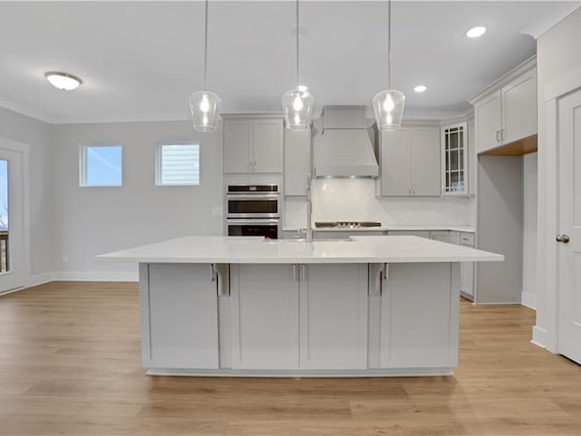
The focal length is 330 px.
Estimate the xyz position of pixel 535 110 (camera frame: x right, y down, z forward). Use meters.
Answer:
(2.25, -0.99, 3.01)

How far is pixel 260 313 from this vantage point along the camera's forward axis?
87.7 inches

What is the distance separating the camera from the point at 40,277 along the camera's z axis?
5.33 metres

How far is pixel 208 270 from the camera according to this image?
7.33ft

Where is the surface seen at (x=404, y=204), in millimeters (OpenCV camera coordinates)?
(1810, -219, 5241)

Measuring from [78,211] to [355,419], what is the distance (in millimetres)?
5441

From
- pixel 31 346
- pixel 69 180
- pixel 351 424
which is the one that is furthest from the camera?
pixel 69 180

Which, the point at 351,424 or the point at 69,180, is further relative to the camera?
the point at 69,180

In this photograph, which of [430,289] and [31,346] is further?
[31,346]

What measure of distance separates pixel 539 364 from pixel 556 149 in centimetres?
165

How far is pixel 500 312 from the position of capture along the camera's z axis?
3.69 m

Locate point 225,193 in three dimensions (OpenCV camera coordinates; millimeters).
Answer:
(-914, -340, 4735)

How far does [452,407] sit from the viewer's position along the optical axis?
1.90 m

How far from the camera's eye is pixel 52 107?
16.5 feet

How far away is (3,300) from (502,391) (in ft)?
18.2

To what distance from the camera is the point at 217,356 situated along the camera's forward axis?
7.35ft

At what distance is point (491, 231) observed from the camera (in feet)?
13.0

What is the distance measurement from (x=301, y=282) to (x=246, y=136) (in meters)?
3.09

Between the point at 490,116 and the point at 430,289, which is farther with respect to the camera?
the point at 490,116

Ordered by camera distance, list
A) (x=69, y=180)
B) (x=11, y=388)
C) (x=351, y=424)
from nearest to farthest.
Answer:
(x=351, y=424) < (x=11, y=388) < (x=69, y=180)

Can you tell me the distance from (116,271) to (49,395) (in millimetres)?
3611

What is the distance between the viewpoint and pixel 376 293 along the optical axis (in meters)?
2.20

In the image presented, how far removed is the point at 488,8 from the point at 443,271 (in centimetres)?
206
